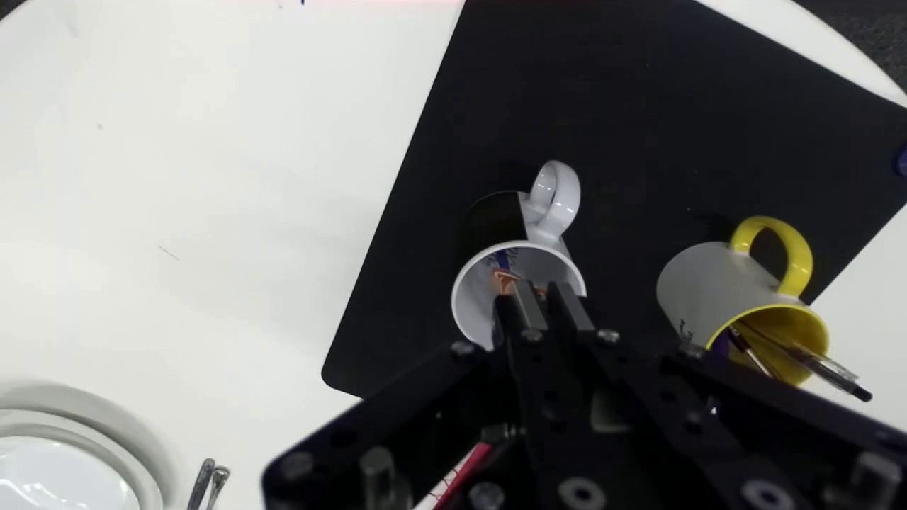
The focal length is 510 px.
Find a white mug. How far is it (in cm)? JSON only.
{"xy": [719, 291], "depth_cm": 36.9}
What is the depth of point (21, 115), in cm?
39.8
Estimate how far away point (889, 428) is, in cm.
9.9
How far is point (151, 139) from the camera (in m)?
0.401
